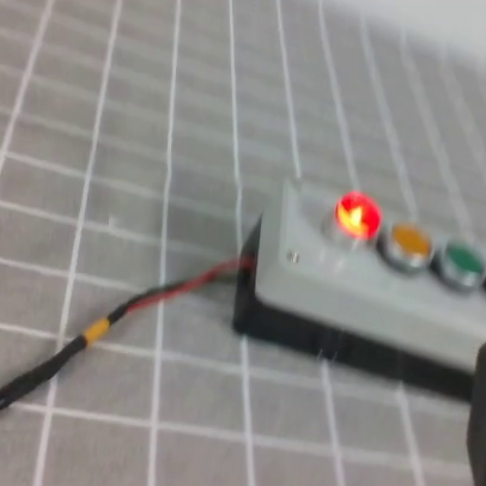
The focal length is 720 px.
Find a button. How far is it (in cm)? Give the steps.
Position in the image: (404, 247)
Edges: (392, 228), (420, 269)
Apparent size = √((420 − 392)² + (269 − 228)²) = 50 px
Physical size ≈ 2.6 cm
Distance from the camera = focal length × physical size / apparent size = 720 × 2.6 / 50 = 37.4 cm
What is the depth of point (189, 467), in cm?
33.5
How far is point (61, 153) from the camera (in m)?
0.43
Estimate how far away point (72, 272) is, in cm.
37.9
